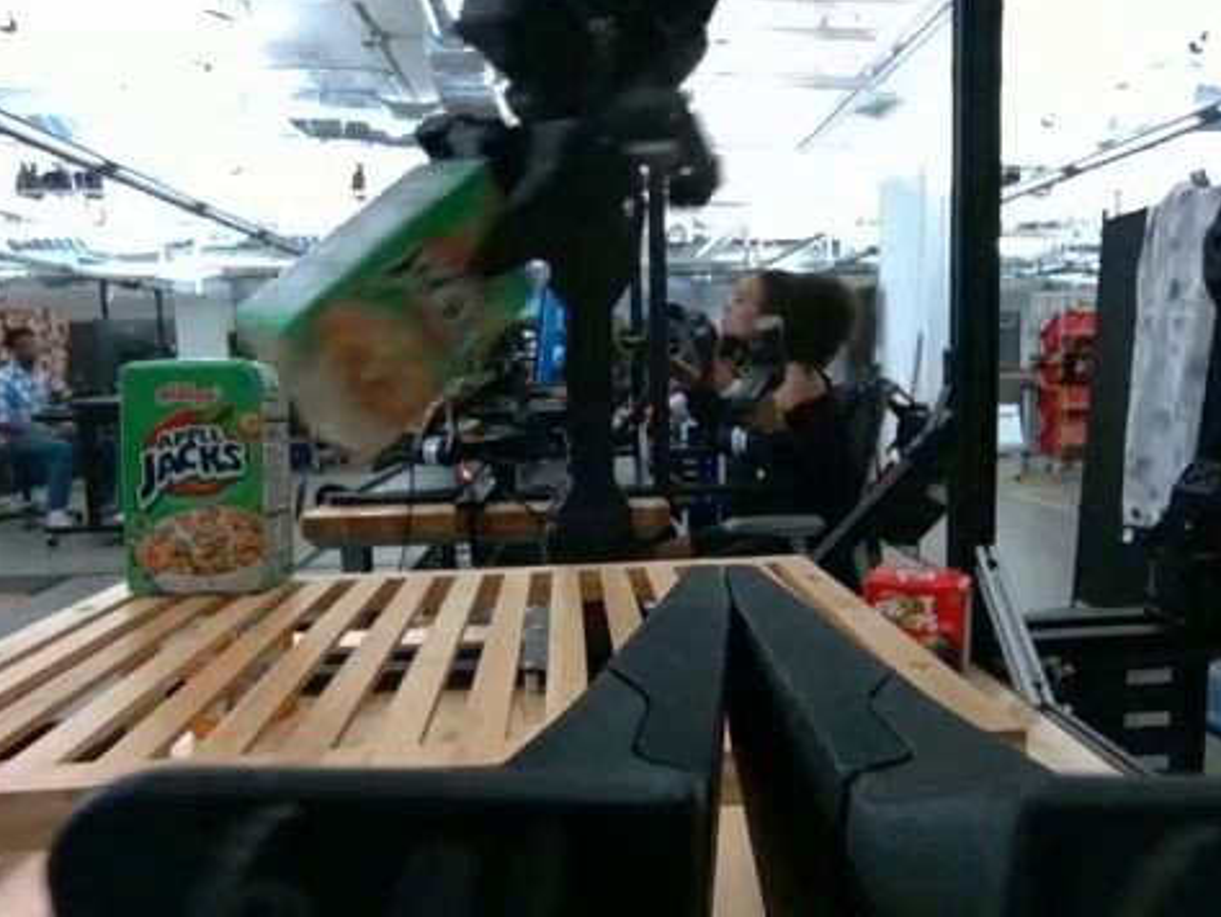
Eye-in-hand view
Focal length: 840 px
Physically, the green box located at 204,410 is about 10.6 cm in length.
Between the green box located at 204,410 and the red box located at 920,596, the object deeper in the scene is the red box.
